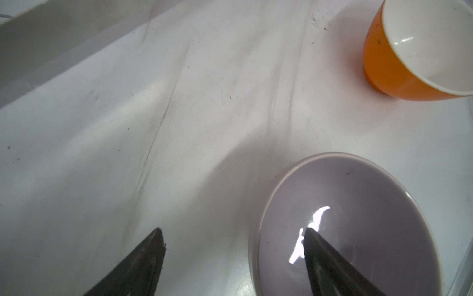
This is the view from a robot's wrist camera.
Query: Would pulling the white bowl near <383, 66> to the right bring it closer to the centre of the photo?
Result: No.
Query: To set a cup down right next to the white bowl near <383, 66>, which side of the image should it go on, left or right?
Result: Right.
